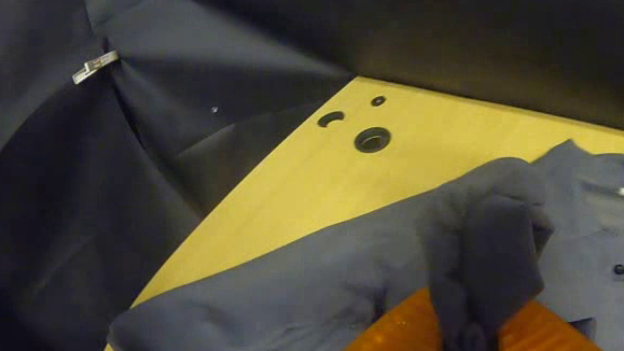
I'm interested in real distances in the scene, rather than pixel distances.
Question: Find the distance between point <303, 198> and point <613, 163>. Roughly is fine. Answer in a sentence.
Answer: In the real scene, point <303, 198> and point <613, 163> are separated by 391 mm, point to point.

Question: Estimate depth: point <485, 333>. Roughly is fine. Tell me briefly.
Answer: In camera coordinates, point <485, 333> has a depth of 98 mm.

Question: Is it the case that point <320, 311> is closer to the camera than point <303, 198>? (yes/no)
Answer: yes

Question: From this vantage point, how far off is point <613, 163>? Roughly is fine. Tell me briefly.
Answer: Point <613, 163> appears at a camera distance of 278 mm.

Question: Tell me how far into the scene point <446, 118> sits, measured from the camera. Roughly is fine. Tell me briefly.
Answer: Looking through the camera, point <446, 118> is about 466 mm away.

